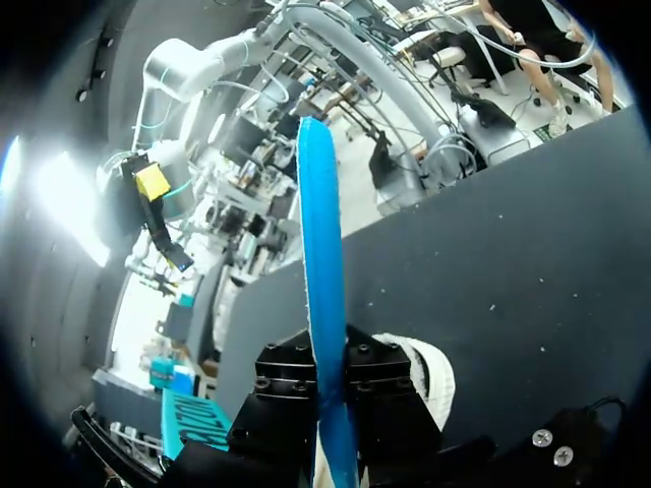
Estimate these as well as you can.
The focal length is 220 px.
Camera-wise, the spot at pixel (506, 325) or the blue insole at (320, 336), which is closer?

the blue insole at (320, 336)

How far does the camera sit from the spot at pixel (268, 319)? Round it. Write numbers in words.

thirty-eight centimetres

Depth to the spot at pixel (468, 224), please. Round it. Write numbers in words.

seventeen centimetres

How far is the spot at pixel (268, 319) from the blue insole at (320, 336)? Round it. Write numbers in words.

thirty-four centimetres

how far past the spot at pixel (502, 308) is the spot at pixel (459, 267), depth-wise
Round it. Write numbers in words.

four centimetres

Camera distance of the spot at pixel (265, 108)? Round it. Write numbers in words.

four hundred seventeen centimetres

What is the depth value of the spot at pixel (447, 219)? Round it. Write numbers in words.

nineteen centimetres

